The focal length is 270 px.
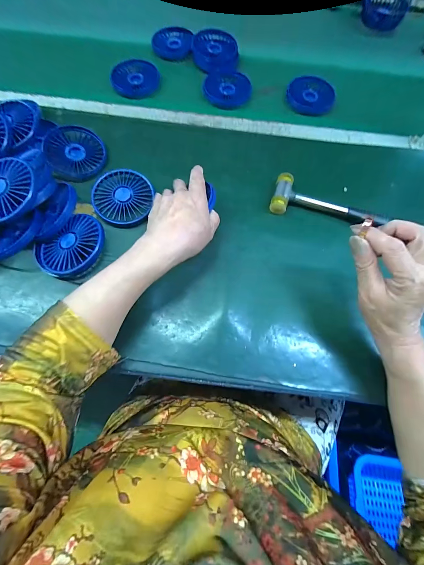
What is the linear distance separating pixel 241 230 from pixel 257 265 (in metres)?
0.056

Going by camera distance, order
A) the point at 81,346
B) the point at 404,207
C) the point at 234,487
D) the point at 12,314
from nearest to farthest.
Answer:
the point at 234,487
the point at 81,346
the point at 12,314
the point at 404,207

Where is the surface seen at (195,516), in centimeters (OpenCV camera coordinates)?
(-1.1, 16.6, 19.3)

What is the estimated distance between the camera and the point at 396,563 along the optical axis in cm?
20.9

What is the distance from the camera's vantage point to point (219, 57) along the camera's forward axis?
1.645ft

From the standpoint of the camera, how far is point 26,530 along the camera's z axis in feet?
0.547

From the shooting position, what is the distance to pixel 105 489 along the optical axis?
19.0 centimetres

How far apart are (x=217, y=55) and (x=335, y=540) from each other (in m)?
0.686

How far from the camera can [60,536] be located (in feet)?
0.513

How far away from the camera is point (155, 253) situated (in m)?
0.281

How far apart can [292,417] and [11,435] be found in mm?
421

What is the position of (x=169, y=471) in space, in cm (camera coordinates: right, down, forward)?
(-3.5, 15.6, 22.4)

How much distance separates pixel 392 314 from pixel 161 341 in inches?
10.06

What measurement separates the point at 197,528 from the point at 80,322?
7.75 inches

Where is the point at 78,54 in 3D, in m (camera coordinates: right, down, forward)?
(-0.514, -0.881, 1.051)

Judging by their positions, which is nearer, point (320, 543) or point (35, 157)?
point (320, 543)

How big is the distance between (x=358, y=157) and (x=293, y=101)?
6.29 inches

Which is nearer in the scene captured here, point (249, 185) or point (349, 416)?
point (249, 185)

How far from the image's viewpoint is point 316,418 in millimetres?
483

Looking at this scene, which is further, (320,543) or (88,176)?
(88,176)

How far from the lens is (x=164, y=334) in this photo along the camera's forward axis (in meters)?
0.346

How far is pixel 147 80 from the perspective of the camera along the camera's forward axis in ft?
1.659

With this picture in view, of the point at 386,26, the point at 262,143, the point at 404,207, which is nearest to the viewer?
the point at 404,207
